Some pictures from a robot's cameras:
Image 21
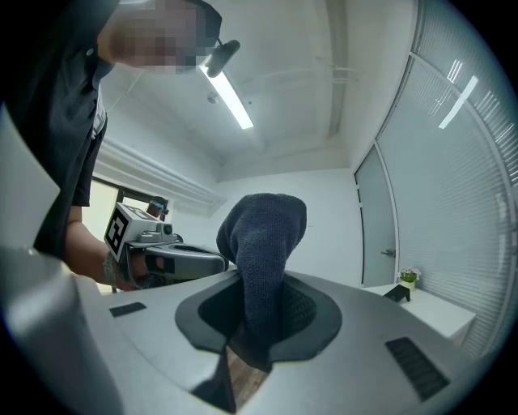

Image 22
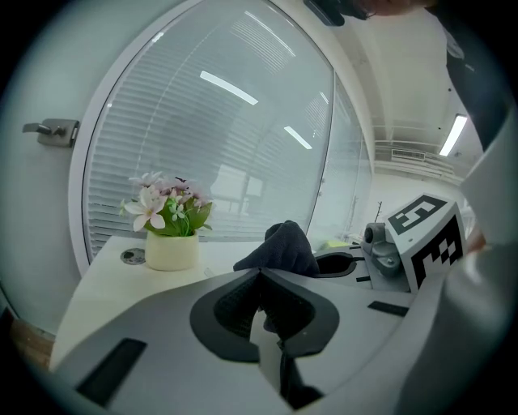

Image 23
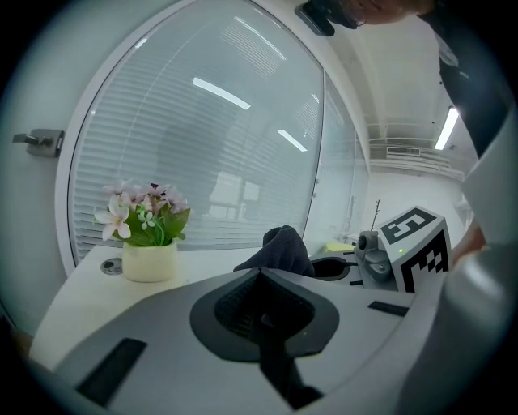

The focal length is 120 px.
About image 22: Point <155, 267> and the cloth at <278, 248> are 0.8 feet apart.
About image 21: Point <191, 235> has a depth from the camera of 7.7 feet.
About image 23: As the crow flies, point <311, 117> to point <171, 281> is 3.2 feet.
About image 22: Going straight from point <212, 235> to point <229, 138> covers 1.1 feet.
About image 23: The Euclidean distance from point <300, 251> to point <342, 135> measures 4.6 feet.
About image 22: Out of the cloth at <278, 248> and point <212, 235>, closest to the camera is the cloth at <278, 248>.
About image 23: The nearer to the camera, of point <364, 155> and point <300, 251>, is point <300, 251>.
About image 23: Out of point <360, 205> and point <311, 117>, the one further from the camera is point <360, 205>.
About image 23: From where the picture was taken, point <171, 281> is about 0.7 feet away.
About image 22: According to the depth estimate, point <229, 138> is 1.2 feet from the camera.
